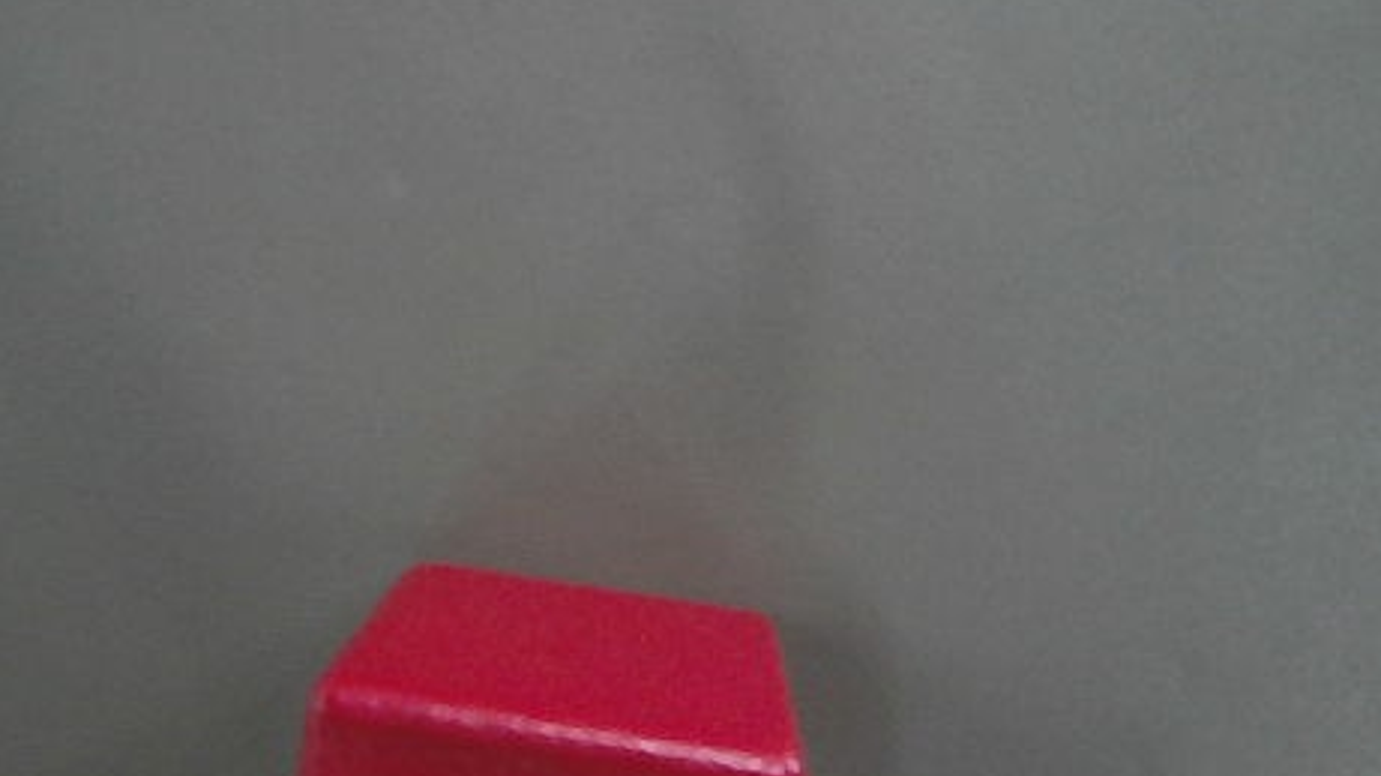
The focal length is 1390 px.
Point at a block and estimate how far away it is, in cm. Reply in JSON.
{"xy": [543, 759], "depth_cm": 13.8}
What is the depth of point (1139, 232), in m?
0.18
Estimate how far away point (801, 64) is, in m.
0.19
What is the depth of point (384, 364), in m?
0.19
